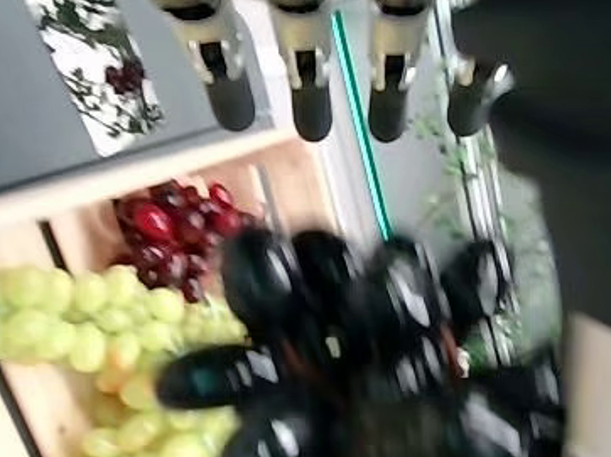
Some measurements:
- How far away does the spot at pixel 64,118 sit from the point where this was shot in mm? Leave out the unit.
= 431
- How far away does the spot at pixel 309,188 sit from the point where this was shot in mm? Leave out the unit.
= 490
- How far away does the spot at pixel 7,76 sit from the point where this was shot in mm? Leave out the unit.
= 391
- How far away does the spot at pixel 383,449 sit from the point where this was shot in mm? Leave out the unit.
= 131
- How far away does the spot at pixel 431,415 sit from the point where this was shot in mm? Leave out the unit.
= 129
- How far away does the spot at pixel 573,378 sit from the point where this was shot in mm? Leave out the unit.
= 74
- Please tell me the depth of the spot at pixel 289,206 as seen from the camera. Give it in mm. Leave out the unit.
= 499
